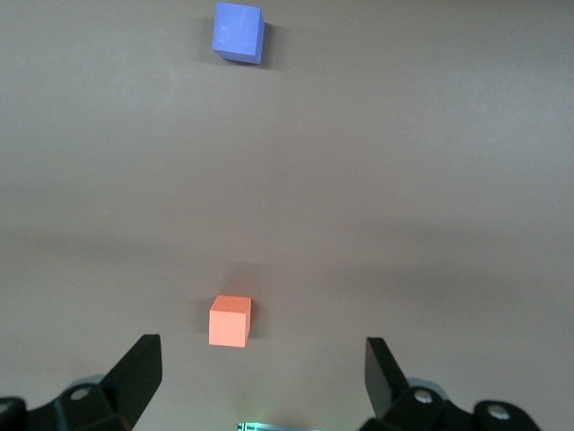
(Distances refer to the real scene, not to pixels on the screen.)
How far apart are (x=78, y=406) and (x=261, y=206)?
1.597 feet

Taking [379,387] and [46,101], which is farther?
[46,101]

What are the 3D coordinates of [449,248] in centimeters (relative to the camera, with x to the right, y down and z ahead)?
(27.4, 5.4, 59.1)

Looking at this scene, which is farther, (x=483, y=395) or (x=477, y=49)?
(x=483, y=395)

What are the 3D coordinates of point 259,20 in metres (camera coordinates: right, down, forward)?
(-0.040, -0.266, 0.466)

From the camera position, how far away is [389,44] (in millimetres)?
517

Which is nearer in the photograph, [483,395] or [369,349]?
[369,349]

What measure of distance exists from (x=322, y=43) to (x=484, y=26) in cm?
24.0

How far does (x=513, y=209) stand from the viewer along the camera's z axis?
0.572m

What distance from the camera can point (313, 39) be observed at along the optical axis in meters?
0.518

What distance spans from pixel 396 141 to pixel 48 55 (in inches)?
21.98

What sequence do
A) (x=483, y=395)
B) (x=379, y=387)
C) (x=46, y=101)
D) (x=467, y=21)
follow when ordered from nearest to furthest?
(x=379, y=387), (x=467, y=21), (x=46, y=101), (x=483, y=395)

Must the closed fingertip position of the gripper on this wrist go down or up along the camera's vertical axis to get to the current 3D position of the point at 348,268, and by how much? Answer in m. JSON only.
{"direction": "down", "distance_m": 0.031}

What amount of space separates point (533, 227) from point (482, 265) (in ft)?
0.333

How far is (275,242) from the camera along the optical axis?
0.596 meters

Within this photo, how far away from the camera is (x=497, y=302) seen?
61.2 cm

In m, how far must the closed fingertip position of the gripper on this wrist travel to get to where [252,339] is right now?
0.510

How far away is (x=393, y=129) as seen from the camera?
0.547 meters

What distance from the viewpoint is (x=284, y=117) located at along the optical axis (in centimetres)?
54.6

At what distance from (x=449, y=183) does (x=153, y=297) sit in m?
0.549

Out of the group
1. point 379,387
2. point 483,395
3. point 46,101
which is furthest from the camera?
point 483,395

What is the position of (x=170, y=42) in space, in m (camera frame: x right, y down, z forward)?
(-0.180, -0.265, 0.524)

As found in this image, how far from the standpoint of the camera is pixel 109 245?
0.604 meters

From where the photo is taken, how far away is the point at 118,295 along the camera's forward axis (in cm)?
62.7

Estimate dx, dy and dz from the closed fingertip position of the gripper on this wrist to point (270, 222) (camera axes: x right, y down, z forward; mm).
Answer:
(-21, -51, 424)

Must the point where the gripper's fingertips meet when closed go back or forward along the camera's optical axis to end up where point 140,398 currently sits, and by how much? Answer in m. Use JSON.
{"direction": "back", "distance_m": 0.034}

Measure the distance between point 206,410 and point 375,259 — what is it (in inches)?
17.67
